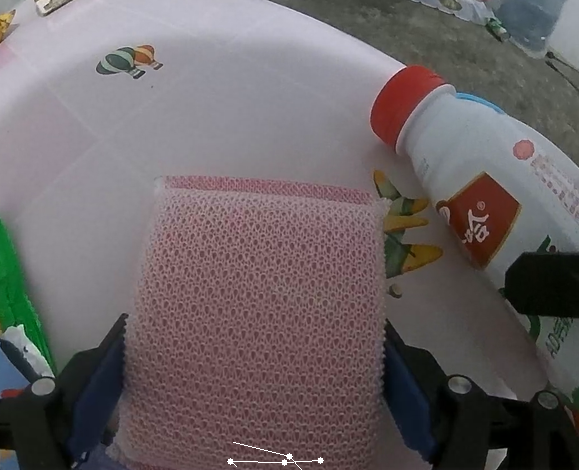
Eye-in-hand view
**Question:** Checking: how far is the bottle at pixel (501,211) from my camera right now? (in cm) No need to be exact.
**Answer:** 10

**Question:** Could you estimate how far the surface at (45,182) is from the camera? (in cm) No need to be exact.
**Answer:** 15

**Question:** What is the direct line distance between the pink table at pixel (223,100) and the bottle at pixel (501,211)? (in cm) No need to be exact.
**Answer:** 14

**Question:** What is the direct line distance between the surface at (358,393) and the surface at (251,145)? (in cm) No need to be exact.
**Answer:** 12

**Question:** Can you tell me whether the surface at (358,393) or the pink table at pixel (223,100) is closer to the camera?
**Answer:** surface at (358,393)

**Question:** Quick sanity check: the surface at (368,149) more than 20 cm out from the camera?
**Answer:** Nope

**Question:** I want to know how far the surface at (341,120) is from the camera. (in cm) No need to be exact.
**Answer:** 16

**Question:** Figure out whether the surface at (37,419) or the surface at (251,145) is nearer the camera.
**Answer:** surface at (37,419)

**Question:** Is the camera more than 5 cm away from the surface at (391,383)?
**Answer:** Yep

